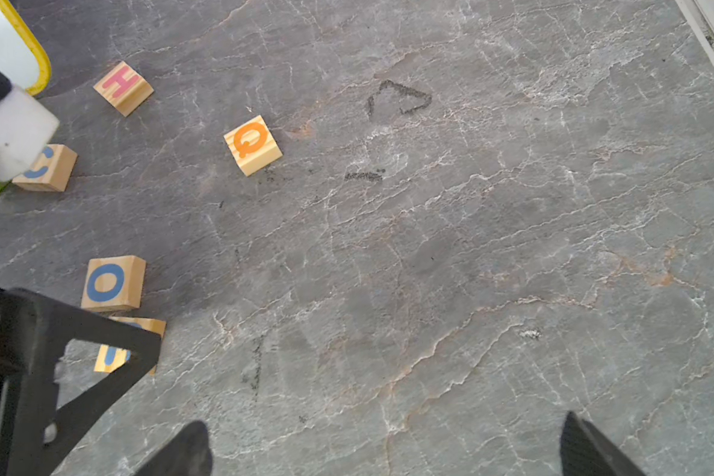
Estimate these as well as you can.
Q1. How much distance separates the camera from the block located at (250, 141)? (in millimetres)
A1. 289 mm

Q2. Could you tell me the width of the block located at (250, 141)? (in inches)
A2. 1.2 in

